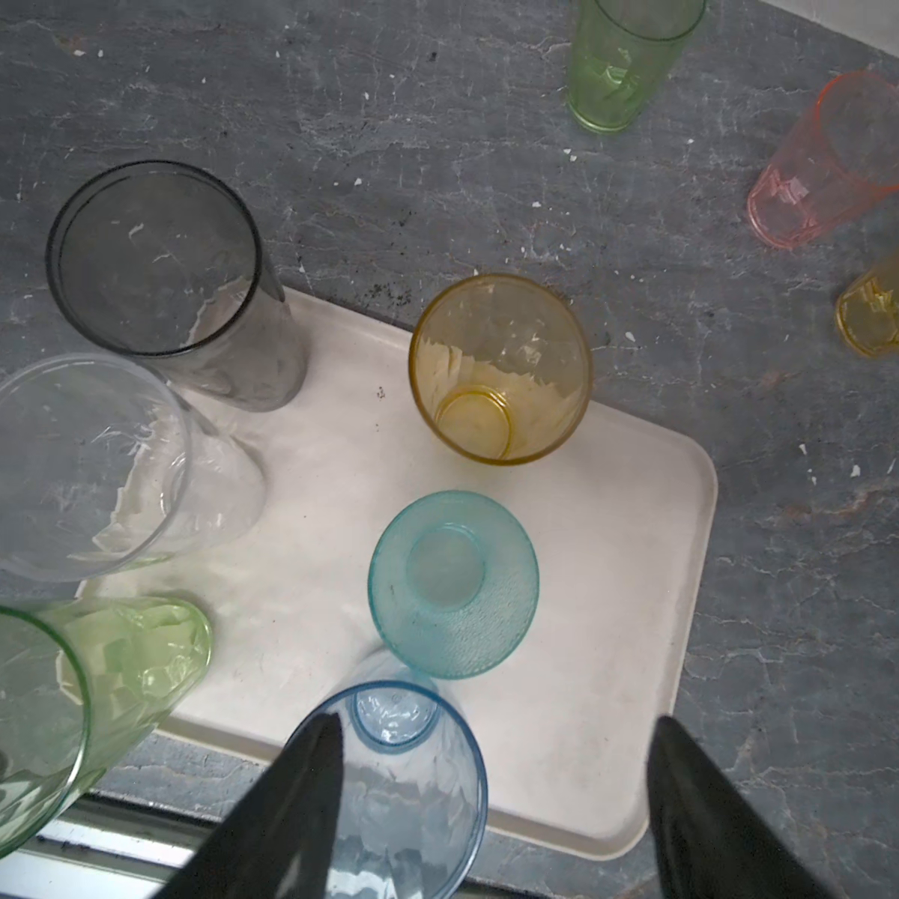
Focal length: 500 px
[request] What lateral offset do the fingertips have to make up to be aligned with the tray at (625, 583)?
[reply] right by 9.6 cm
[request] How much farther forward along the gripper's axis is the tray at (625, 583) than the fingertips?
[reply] about 21.8 cm
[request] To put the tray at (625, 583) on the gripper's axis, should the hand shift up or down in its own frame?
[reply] down
